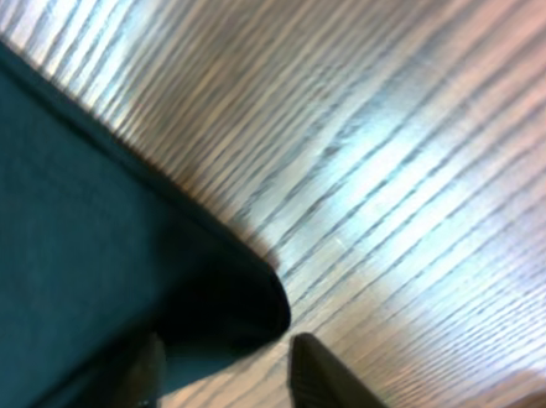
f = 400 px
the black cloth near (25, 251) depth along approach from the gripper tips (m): 0.05
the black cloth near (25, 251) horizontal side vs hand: left
